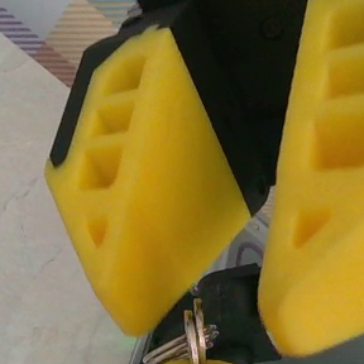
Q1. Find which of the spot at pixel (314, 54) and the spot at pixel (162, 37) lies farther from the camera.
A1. spot at pixel (162, 37)

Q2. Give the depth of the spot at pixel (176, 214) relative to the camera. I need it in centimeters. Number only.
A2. 10.1

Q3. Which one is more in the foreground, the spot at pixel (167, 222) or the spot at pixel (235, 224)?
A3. spot at pixel (167, 222)

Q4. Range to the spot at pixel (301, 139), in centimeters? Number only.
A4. 7.5

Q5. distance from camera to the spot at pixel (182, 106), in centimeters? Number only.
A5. 10.9

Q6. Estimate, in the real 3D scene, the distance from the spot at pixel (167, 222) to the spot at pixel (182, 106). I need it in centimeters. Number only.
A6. 2.7

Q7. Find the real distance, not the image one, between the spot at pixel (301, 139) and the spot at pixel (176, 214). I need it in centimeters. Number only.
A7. 3.5

